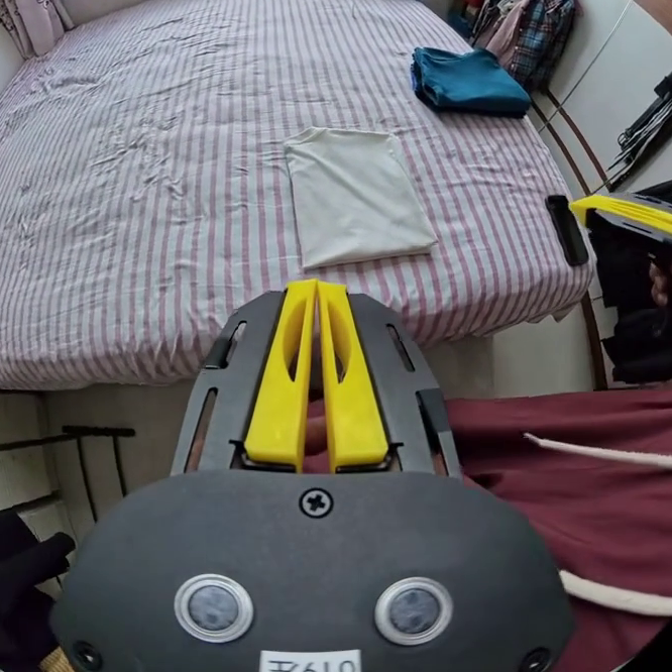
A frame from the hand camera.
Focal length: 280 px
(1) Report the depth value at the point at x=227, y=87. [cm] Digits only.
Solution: 46.4
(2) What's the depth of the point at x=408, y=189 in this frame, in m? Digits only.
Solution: 0.433
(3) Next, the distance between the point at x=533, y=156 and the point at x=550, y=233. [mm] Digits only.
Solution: 204
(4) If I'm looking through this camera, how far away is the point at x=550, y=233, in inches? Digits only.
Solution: 19.0
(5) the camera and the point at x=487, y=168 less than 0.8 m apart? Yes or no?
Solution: Yes
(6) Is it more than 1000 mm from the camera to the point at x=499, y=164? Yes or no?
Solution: No
